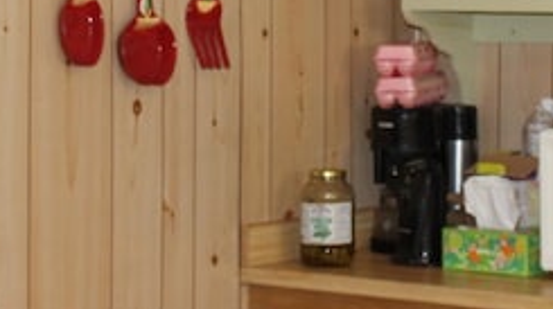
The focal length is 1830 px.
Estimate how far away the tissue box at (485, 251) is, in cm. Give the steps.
Endpoints: (442, 247), (539, 255)
Real size ≈ 19.4 cm
Size in pixels = √((539 - 442)² + (255 - 247)²) = 97 px
Distance = focal length · real size / size in pixels = 1830 · 19.4 / 97 = 366.0 cm
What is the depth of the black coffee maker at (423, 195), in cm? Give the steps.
Endpoints: (423, 105), (423, 267)
Real size ≈ 34.5 cm
Size in pixels = 267 - 105 = 162 px
Distance = focal length · real size / size in pixels = 1830 · 34.5 / 162 = 389.7 cm
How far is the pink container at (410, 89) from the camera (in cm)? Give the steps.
Endpoints: (373, 92), (446, 90)
Real size ≈ 15.8 cm
Size in pixels = √((446 - 373)² + (92 - 90)²) = 73 px
Distance = focal length · real size / size in pixels = 1830 · 15.8 / 73 = 396.1 cm
